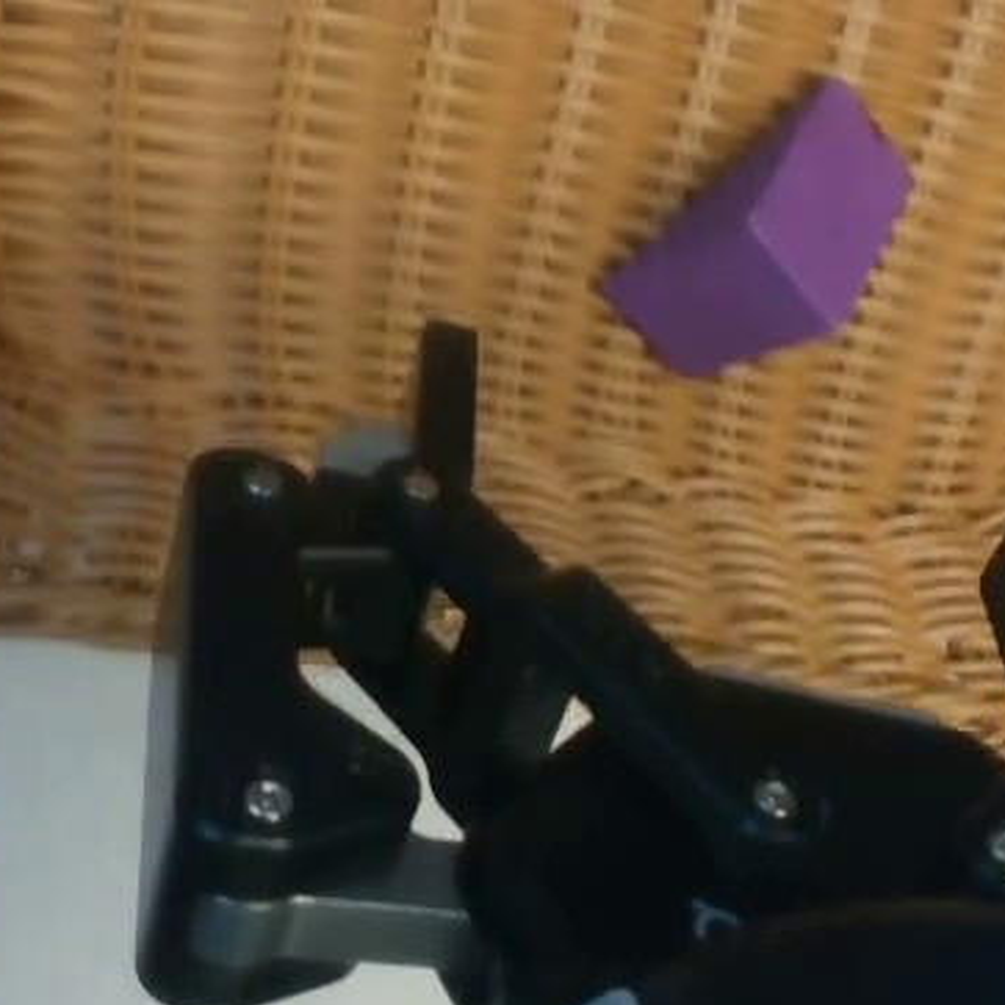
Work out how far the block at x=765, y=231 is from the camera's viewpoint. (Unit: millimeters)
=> 302 mm
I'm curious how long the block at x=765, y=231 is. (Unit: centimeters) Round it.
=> 6 cm
